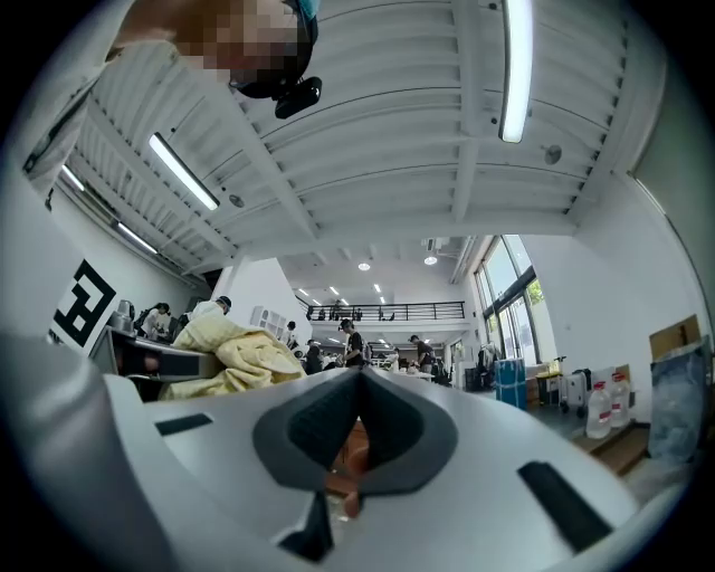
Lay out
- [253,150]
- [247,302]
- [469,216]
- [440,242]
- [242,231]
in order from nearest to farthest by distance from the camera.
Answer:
[253,150]
[469,216]
[242,231]
[247,302]
[440,242]

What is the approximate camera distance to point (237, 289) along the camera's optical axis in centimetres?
243.6

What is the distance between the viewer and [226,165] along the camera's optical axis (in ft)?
4.35

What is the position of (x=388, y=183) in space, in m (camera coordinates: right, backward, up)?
(0.277, -1.606, 1.081)

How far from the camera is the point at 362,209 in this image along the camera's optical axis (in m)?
1.95

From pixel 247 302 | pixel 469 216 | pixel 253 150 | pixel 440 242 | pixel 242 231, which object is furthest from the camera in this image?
pixel 440 242

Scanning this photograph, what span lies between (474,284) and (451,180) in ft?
18.30

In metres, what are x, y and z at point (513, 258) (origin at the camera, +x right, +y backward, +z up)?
(3.810, -3.368, 0.695)

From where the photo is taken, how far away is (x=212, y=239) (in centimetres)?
228.8

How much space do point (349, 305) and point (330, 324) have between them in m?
1.04

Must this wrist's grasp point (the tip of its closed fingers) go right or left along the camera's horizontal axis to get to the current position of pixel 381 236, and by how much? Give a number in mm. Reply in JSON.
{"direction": "right", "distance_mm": 246}

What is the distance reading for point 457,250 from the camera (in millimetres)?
5900

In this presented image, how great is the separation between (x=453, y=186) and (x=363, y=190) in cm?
97.1

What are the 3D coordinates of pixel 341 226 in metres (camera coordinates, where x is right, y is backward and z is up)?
(-0.276, -2.178, 0.806)

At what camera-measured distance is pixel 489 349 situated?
4.19 metres

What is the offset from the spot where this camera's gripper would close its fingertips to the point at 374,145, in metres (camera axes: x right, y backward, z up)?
(0.119, -1.100, 1.268)

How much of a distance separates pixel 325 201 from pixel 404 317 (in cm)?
528.2

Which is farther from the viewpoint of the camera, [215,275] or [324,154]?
[215,275]

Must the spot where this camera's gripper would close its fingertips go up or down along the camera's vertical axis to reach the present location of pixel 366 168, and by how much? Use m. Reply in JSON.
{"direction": "up", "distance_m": 1.220}

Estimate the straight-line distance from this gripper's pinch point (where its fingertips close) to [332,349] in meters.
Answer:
7.11

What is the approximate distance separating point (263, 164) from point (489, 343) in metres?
6.57

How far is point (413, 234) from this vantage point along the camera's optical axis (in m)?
1.92

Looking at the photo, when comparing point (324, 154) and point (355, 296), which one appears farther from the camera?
point (355, 296)

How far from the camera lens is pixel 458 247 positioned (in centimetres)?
578.7

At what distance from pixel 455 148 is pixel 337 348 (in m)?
6.94

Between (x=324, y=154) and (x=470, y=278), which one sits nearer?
(x=324, y=154)

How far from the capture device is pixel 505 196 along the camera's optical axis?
1460 millimetres
